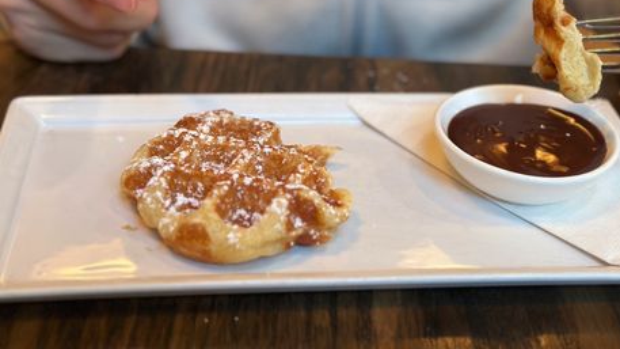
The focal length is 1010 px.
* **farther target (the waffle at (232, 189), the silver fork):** the silver fork
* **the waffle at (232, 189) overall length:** 4 inches
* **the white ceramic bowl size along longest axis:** 3 inches
